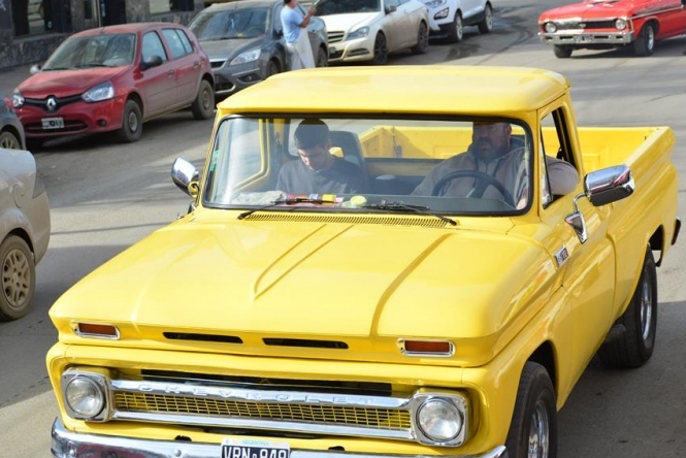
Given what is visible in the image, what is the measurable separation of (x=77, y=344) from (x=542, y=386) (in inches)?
74.4

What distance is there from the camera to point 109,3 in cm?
3492

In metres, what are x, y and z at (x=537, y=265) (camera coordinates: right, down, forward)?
(0.82, 0.15, 5.63)

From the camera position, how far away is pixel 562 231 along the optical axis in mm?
6178

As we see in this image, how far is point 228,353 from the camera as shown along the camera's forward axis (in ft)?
16.8

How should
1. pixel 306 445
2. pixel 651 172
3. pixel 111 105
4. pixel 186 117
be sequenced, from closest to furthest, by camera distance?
pixel 306 445 < pixel 651 172 < pixel 111 105 < pixel 186 117

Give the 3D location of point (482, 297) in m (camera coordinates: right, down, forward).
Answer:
(0.53, 0.26, 5.10)

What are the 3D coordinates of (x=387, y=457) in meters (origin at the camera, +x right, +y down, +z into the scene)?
(0.16, 0.84, 4.91)

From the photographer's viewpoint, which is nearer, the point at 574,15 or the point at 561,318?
the point at 561,318

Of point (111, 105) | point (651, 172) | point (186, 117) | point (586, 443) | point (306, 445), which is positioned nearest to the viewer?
point (306, 445)

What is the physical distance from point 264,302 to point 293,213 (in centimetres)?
122

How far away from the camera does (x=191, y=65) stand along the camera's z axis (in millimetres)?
20197

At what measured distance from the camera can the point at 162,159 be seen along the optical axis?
17.2 meters

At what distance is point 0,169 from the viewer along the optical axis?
9.82 m

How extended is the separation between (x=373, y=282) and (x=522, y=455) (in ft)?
2.92

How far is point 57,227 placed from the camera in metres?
13.2

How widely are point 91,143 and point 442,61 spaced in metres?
9.62

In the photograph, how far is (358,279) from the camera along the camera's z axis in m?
5.34

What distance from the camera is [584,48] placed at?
26.6 m

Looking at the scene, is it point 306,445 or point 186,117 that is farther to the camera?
point 186,117

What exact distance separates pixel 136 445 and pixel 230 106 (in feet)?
6.77

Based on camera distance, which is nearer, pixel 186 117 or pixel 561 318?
pixel 561 318

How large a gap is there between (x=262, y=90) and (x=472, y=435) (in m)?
2.53
